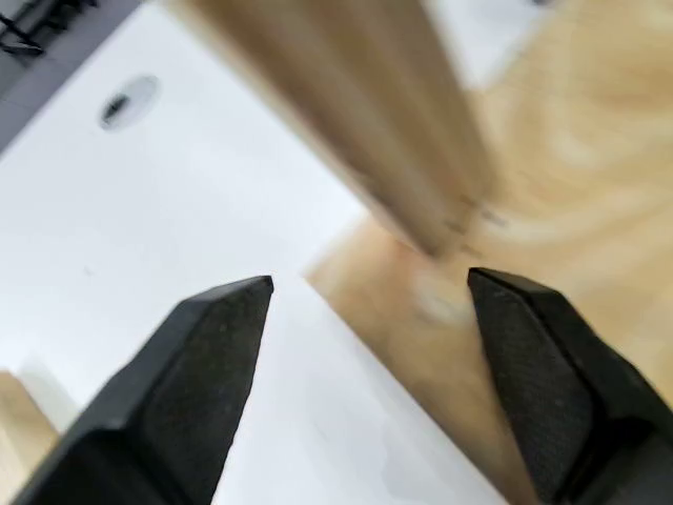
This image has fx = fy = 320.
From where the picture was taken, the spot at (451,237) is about 11.2 cm away.
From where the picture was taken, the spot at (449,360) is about 9.8 cm away.
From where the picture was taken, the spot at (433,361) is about 9.9 cm away.
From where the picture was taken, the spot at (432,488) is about 9.0 cm away.
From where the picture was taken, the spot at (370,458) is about 10.1 cm away.
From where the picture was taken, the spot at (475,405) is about 9.0 cm away.
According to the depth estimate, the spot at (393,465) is 9.8 cm from the camera.
